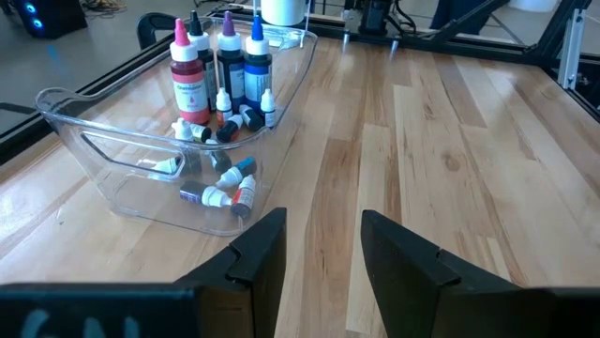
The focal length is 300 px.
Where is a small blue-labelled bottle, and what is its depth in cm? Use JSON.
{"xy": [257, 56], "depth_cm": 35.6}
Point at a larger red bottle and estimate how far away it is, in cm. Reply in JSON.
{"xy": [186, 65], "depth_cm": 33.1}
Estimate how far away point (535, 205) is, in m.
0.320
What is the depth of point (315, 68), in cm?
55.9
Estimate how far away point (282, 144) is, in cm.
37.3
